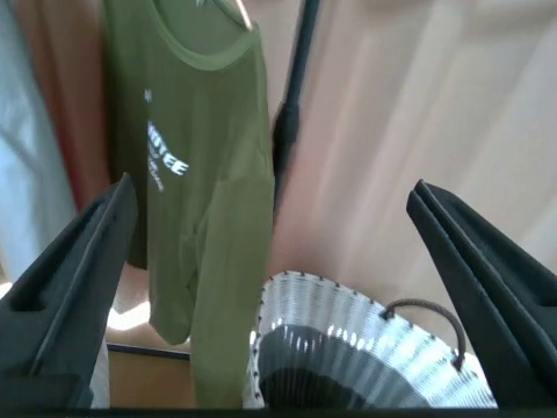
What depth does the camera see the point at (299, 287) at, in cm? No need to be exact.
81 centimetres
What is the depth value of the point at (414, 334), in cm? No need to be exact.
74 centimetres
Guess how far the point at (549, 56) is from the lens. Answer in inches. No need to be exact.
25 inches
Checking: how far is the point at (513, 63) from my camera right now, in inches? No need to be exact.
25 inches
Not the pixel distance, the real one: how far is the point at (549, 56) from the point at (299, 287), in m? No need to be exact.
0.59 metres
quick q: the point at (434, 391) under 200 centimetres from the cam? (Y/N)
Y
